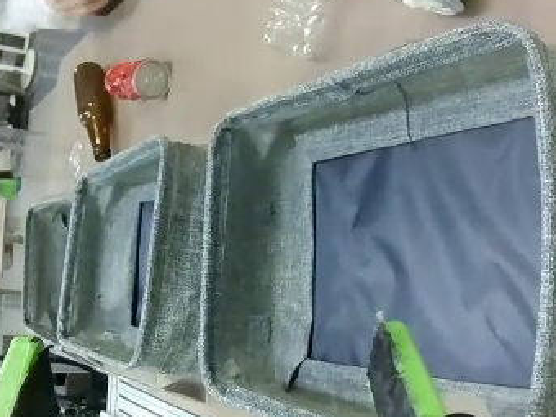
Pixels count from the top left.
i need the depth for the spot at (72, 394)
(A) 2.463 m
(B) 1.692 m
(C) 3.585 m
(A)
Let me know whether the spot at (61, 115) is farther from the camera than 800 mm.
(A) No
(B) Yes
(B)
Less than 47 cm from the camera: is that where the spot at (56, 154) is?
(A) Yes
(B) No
(B)
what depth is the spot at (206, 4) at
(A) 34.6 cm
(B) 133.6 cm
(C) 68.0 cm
(C)
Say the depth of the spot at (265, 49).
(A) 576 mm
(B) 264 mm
(A)
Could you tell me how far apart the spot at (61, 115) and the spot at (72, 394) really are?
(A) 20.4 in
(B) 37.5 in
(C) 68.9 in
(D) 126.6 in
(C)
